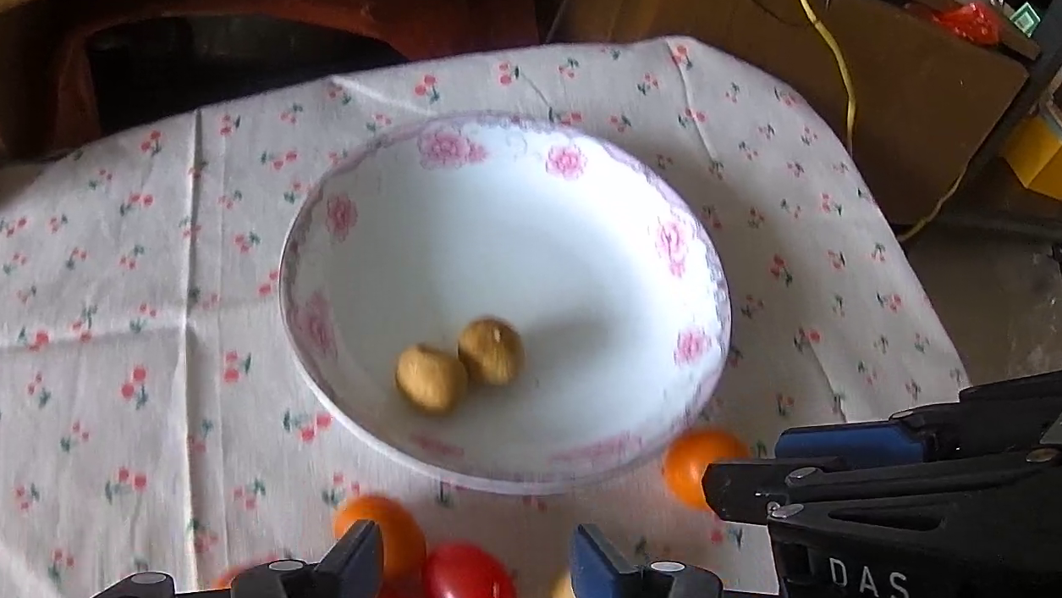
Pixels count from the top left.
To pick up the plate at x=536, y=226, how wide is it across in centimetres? 18.2
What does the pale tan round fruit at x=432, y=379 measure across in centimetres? 2.7
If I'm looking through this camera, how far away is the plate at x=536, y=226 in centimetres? 29.3
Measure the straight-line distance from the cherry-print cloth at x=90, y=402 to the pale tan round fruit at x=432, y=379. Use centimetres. 15.1
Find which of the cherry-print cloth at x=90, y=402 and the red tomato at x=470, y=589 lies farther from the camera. cherry-print cloth
